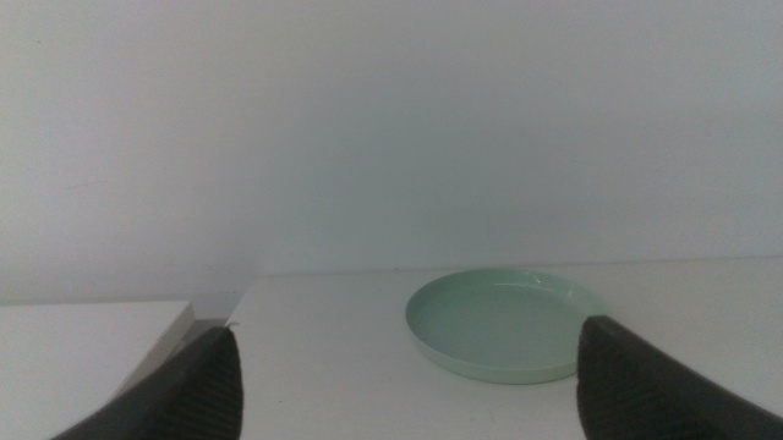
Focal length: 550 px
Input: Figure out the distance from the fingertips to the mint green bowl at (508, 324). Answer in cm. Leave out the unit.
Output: 41.5
